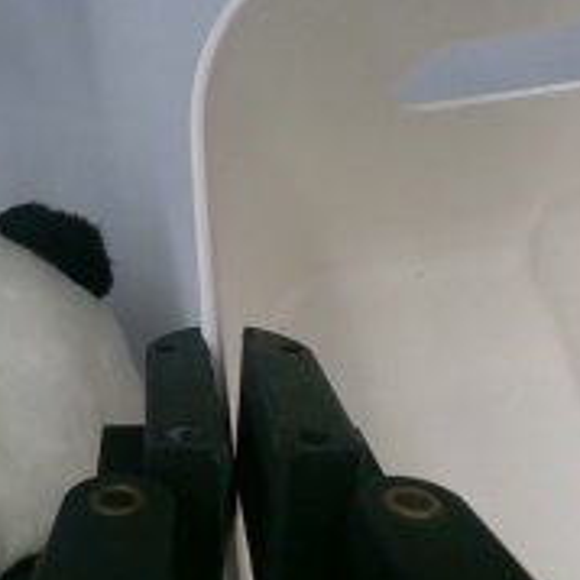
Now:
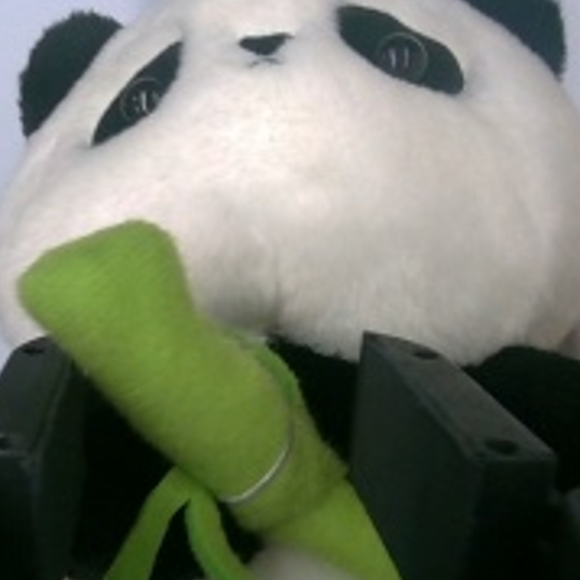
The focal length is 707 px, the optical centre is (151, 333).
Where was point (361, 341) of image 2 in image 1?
out of view
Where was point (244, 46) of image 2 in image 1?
out of view
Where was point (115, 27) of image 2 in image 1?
out of view
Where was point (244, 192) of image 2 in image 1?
out of view
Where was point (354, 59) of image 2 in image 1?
out of view
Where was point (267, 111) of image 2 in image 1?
out of view
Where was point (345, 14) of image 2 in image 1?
out of view
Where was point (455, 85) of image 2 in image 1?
out of view
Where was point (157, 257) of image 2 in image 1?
out of view
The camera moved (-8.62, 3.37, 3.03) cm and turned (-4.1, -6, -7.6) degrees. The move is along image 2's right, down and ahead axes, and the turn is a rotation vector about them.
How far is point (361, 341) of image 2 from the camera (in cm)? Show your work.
Match in image 1: out of view, so can't triangulate
Depth by eye ≈ 12.4 cm
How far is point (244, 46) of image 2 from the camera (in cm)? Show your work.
Match in image 1: out of view, so can't triangulate
Depth by eye ≈ 12.8 cm
